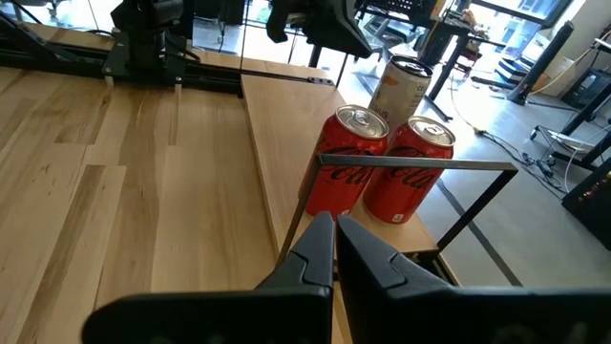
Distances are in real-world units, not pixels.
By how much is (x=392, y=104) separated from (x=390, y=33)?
347.8 cm

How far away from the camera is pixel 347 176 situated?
11.92 inches

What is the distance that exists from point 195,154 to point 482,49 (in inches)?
189.02

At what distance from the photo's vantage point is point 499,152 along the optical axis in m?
2.772

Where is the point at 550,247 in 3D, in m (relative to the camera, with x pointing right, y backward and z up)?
(1.518, -1.946, -0.470)

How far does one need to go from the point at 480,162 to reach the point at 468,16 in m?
3.074

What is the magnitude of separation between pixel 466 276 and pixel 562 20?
4.248m

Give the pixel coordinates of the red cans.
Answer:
(348,166)

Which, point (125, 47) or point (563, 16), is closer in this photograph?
point (125, 47)

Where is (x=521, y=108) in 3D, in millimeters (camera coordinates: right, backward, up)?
(2676, -3901, 816)

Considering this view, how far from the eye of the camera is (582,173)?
2.803m

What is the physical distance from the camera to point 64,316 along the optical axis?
10.10 inches

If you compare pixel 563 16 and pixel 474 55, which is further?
pixel 563 16

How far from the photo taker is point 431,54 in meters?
3.034

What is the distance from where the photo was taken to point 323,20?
0.368 metres

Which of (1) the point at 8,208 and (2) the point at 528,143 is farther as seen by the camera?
(2) the point at 528,143

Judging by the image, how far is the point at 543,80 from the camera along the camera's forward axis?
4352 mm

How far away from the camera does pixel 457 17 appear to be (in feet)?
8.685
